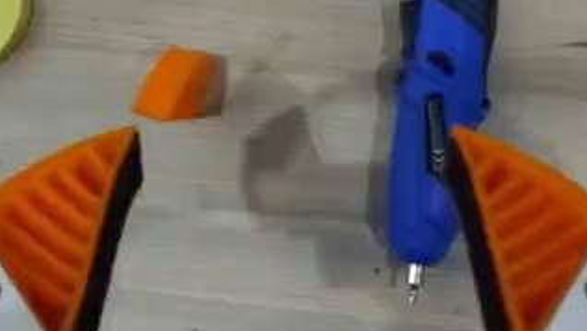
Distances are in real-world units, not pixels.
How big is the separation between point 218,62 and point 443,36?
136mm

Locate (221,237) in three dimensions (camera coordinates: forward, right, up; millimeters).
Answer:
(425, -44, -44)

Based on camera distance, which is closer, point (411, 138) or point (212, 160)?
point (411, 138)

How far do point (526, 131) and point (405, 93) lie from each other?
0.09m

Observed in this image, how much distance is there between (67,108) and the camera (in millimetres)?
422

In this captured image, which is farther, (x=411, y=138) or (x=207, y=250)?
(x=207, y=250)

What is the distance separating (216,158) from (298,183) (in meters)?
0.05

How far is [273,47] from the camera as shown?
41.3cm

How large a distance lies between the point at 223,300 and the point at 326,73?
0.504ft

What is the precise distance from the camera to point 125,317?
1.418ft

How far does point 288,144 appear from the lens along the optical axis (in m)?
0.42

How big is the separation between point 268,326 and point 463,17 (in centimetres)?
21.8

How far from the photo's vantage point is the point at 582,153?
411 millimetres

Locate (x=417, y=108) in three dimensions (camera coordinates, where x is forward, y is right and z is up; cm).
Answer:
(37.4, 6.8, 3.1)

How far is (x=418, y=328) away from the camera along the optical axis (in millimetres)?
424

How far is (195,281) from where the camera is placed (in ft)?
1.41

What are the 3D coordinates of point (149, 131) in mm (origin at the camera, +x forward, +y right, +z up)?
(421, -90, 22)

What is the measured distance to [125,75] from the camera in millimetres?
418

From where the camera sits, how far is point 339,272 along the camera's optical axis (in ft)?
1.39

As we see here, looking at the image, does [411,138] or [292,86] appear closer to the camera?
[411,138]

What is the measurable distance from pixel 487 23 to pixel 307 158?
132 mm
